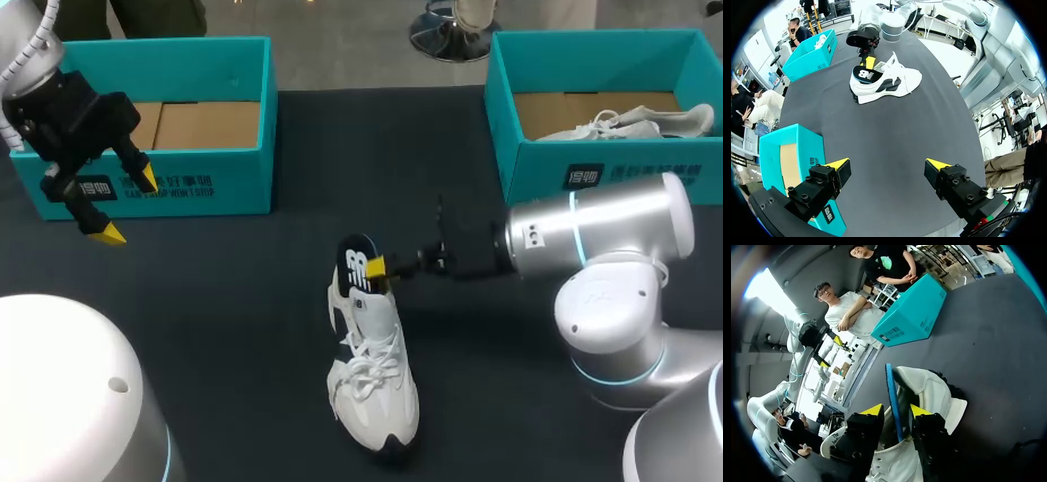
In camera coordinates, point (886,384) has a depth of 40.5 cm.
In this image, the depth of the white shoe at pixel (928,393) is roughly 10.6 cm.
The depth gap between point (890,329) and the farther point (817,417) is 302.0 cm.
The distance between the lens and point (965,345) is 18.9 cm.
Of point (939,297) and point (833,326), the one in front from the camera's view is point (939,297).
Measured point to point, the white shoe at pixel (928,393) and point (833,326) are 104.3 cm apart.
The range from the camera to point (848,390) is 116.6 cm.
